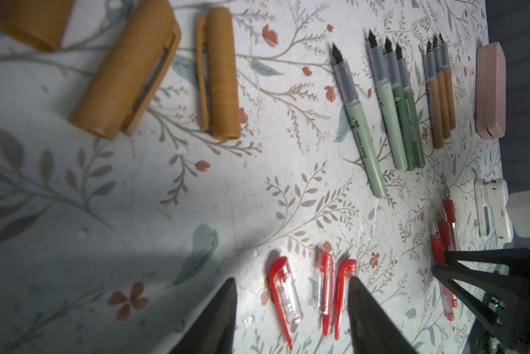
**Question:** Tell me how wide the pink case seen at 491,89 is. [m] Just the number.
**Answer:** 0.056

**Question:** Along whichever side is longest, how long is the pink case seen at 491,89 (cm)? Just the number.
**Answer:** 16.9

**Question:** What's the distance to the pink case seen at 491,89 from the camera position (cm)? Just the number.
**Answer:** 36.8

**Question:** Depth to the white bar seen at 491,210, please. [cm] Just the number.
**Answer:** 35.2

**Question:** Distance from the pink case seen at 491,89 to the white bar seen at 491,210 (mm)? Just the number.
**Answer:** 201

